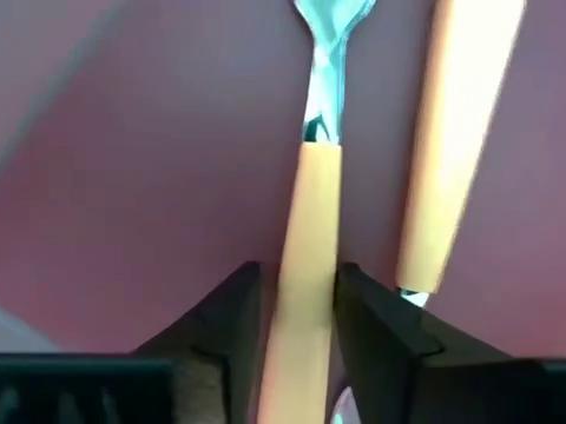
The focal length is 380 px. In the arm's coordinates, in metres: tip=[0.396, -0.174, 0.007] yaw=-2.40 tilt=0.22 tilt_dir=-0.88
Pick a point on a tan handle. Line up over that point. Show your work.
Tan handle: at (305, 253)
Where the gripper would land: (297, 278)
Gap right in the image ≈ 0.002 m
Gap up in the image ≈ 0.009 m
Image right, in the arm's axes = (cos(yaw), sin(yaw)) = (cos(-2.40), sin(-2.40)) = (-0.737, -0.675)
Image up, in the arm's axes = (-sin(yaw), cos(yaw)) = (0.675, -0.737)
Move = gap right × image right + gap up × image up = 0.002 × (-0.737, -0.675) + 0.009 × (0.675, -0.737) = (0.005, -0.008) m
Goal = tip + move = (0.396, -0.174) + (0.005, -0.008) = (0.401, -0.182) m
Length of the move = √(0.005² + (-0.008)²) = 0.009 m
Lined up to begin with (within 0.02 m)? 0.009 < 0.02, so yes
